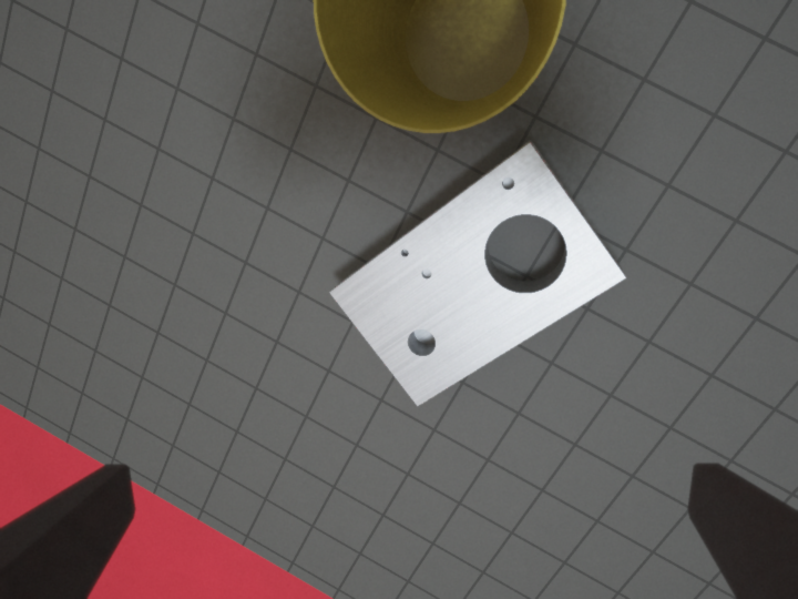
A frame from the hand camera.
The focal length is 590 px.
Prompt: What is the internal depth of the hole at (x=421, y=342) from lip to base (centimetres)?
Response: 1.8

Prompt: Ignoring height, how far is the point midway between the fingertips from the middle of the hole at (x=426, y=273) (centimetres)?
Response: 3.0

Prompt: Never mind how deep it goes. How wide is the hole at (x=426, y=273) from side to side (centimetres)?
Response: 0.5

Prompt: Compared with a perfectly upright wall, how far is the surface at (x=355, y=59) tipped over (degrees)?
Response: 6

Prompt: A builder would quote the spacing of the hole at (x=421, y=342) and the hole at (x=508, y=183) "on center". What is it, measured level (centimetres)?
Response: 9.2

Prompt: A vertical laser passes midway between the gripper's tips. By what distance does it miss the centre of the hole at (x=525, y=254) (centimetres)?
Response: 1.9

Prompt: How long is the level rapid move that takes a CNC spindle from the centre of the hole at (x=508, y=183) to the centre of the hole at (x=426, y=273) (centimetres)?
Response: 5.9

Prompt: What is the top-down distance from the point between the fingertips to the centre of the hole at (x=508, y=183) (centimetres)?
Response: 4.0

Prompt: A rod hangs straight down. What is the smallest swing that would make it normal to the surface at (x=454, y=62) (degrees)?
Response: 0

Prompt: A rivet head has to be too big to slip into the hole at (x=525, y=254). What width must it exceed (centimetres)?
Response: 3.9

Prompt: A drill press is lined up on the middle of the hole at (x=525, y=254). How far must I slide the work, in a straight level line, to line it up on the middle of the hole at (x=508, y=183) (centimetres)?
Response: 3.5

